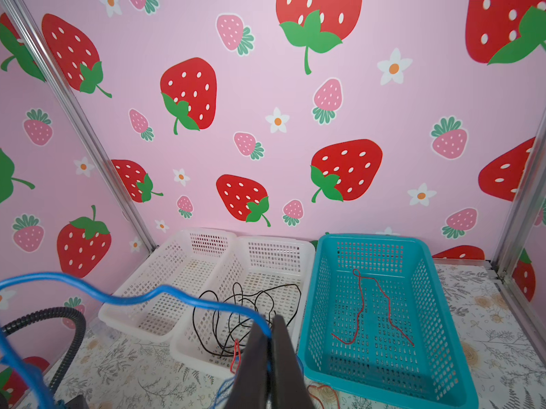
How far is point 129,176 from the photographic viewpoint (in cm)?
83.2

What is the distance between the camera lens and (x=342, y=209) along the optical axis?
0.680 metres

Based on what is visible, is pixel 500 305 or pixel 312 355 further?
pixel 500 305

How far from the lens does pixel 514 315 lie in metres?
0.514

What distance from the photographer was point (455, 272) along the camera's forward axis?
61.2cm

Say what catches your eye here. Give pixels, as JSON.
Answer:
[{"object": "red cable", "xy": [363, 301]}, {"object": "blue cable", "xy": [52, 279]}]

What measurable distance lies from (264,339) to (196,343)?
0.548 metres

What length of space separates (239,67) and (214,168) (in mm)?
289

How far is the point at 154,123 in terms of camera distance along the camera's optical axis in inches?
27.30

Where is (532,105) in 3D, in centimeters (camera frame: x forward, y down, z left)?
(45.0, -18.2, -50.7)

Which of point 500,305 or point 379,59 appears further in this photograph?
point 500,305

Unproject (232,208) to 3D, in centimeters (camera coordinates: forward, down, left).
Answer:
(78.7, 1.1, 13.9)

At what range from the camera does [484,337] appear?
483 mm

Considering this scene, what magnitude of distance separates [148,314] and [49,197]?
0.436 metres

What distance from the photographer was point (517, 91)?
1.458 ft

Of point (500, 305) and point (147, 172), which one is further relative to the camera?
point (147, 172)

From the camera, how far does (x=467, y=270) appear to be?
60.8 centimetres

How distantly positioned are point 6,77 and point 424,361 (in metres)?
1.166
